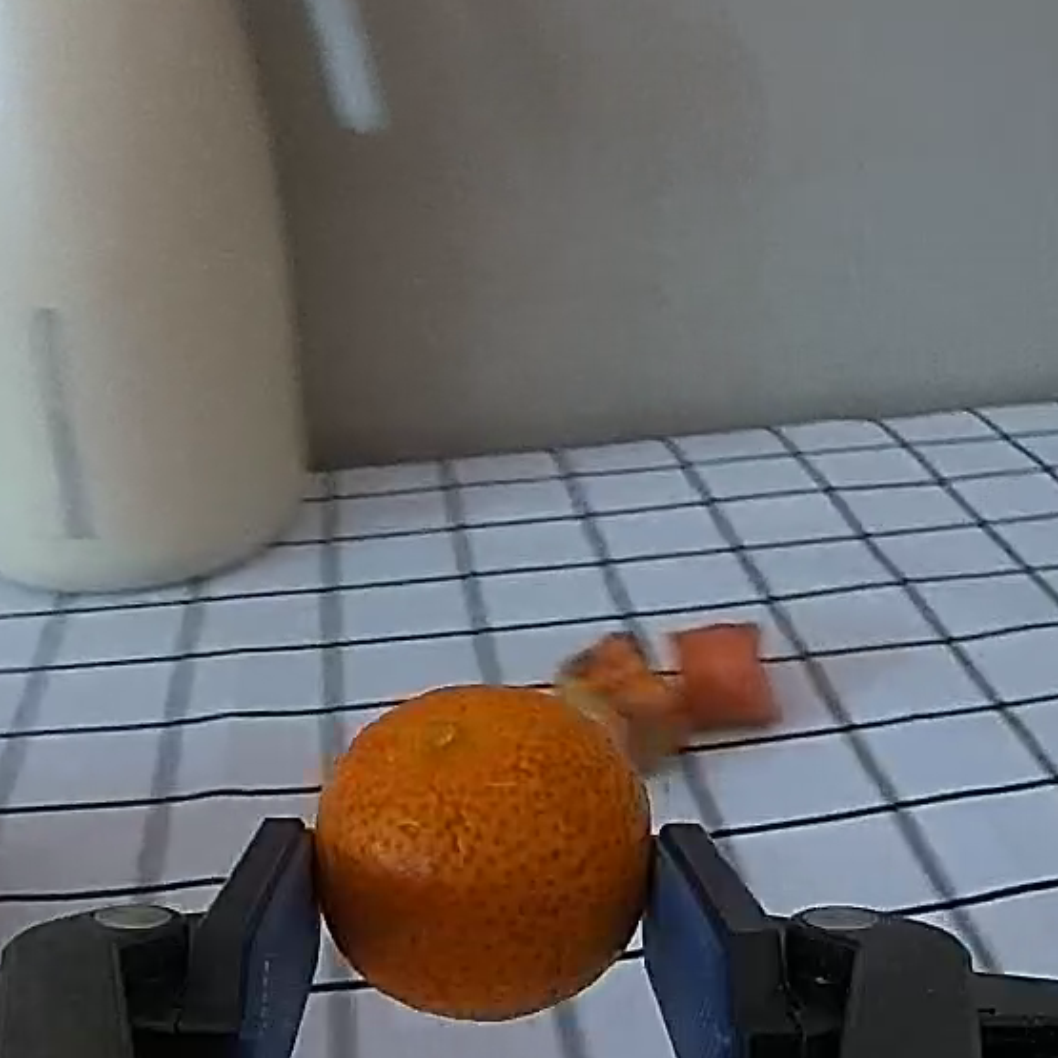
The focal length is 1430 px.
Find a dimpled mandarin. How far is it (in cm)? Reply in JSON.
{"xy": [481, 828], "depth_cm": 14.1}
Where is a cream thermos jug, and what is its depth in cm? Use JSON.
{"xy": [88, 157], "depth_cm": 44.0}
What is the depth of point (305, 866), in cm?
14.2
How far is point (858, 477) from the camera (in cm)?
56.0
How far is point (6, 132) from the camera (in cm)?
43.4
